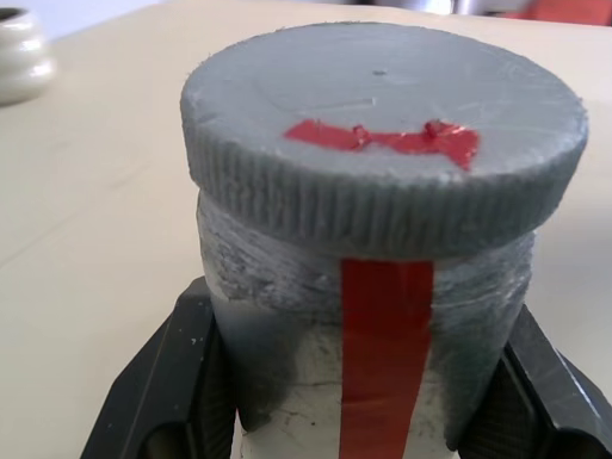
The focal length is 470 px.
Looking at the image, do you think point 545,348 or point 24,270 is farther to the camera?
point 24,270

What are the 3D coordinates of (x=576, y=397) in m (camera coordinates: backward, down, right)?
(-0.058, 0.021, 0.034)

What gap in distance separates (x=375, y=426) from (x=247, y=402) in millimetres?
20

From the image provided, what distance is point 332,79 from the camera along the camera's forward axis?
6.3 cm

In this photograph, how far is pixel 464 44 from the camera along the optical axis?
7.4cm

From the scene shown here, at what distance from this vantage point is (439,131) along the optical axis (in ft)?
0.181

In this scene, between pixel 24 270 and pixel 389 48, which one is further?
pixel 24 270

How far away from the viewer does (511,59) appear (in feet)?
0.231

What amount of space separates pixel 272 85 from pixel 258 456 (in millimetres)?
60

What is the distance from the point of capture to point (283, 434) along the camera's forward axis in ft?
0.223

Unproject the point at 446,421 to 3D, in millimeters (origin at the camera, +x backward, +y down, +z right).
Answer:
(-65, 27, 20)

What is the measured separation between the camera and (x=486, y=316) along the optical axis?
2.21 inches

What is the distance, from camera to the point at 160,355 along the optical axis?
2.55 inches

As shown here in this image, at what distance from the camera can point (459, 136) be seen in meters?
0.055

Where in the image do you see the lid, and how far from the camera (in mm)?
[383, 132], 54 mm

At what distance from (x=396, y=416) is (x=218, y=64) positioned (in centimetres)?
5.3

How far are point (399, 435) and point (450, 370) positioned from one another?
13mm
